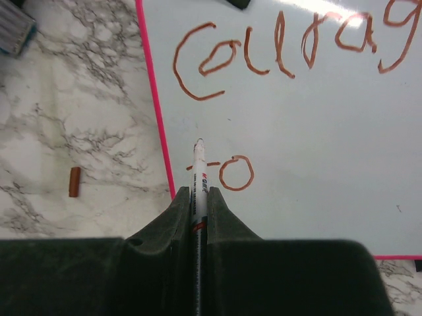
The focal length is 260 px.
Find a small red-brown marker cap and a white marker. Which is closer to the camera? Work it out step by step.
Small red-brown marker cap: at (75, 181), depth: about 35.4 cm
White marker: at (199, 172), depth: about 14.9 cm
Comparison: 14.9 < 35.4
Closer to the camera: white marker
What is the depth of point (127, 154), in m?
0.36
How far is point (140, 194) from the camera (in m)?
0.35
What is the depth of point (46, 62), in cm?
39.3
